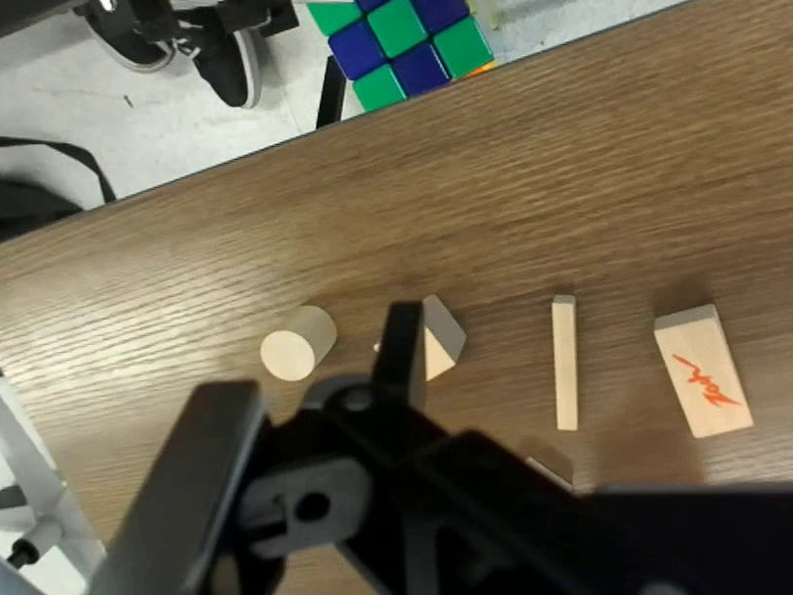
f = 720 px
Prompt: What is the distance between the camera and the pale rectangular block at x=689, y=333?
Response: 32.7cm

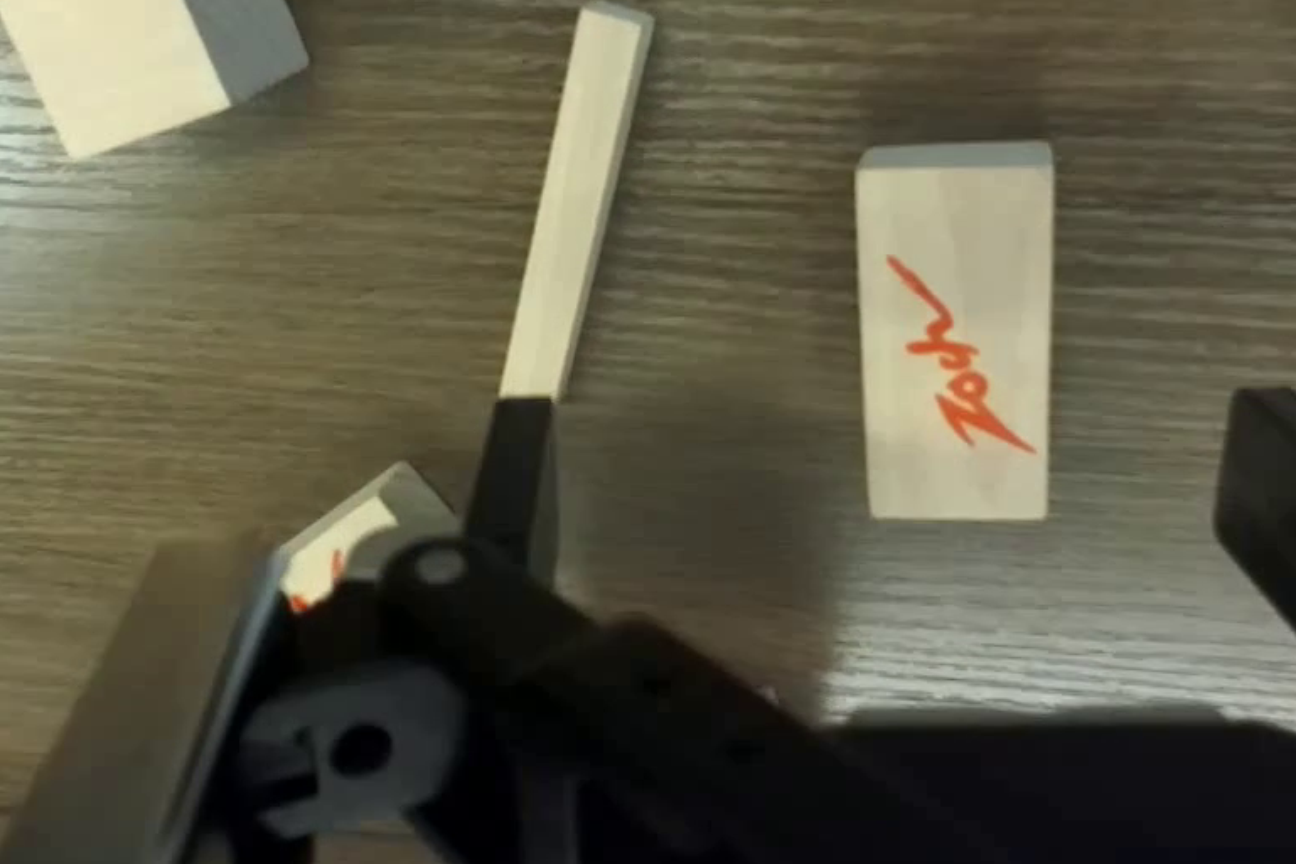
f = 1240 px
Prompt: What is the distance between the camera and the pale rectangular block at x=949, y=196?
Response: 17.8cm

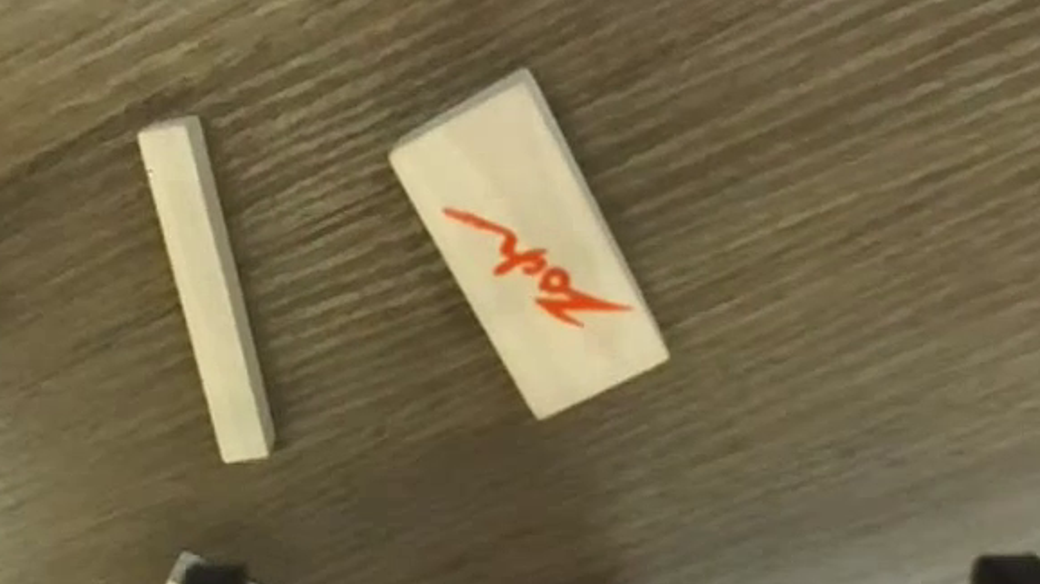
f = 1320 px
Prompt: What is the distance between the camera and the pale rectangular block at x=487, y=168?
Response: 23.6cm

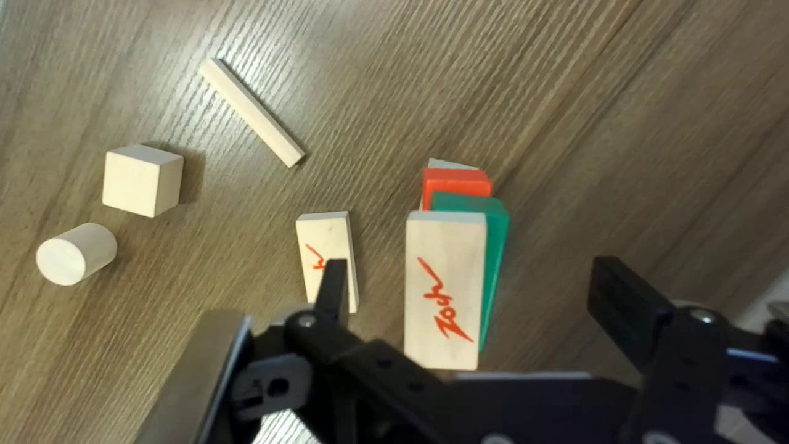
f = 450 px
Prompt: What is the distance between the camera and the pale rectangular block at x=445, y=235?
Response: 17.0cm

